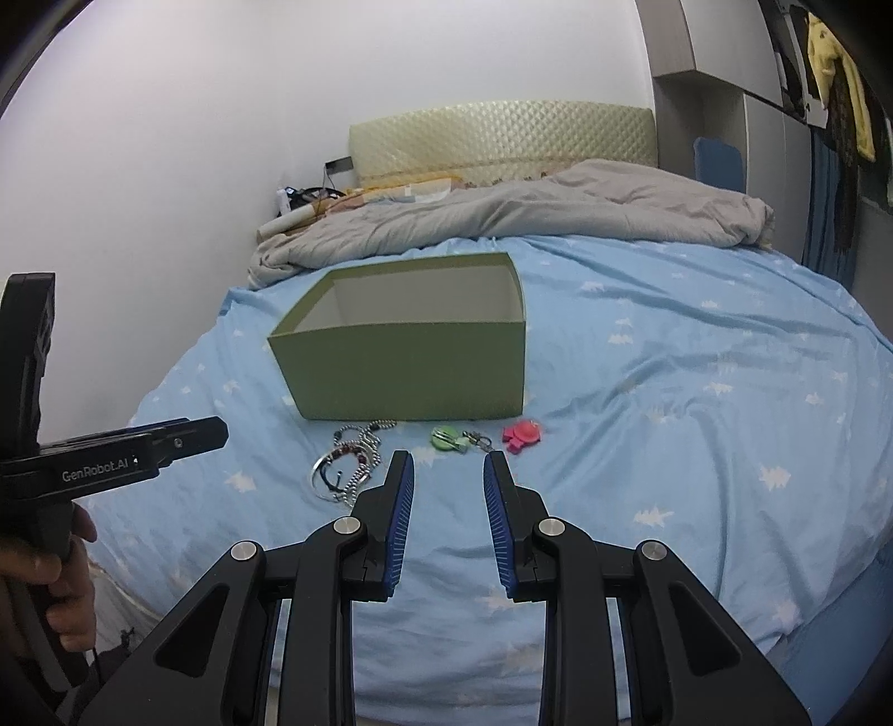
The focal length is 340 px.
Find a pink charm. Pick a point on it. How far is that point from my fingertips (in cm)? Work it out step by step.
Where the fingertips would meet: pixel (445, 468), depth ≈ 12.9 cm
Pink charm: pixel (522, 434), depth ≈ 29.8 cm
Ahead = object depth - fingertip depth = 29.8 - 12.9 = 16.9 cm
Right of the fingertips ≈ 7.0 cm
Down from the fingertips ≈ 1.8 cm
Distance = sqrt(ahead^2 + right^2 + down^2) = sqrt(16.9^2 + 7.0^2 + 1.8^2) = 18.4 cm
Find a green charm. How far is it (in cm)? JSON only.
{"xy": [447, 439], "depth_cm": 30.5}
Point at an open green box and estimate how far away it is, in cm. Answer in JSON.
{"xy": [413, 369], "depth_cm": 30.8}
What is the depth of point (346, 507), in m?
0.27
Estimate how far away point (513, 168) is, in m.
1.60
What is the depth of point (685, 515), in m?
0.20
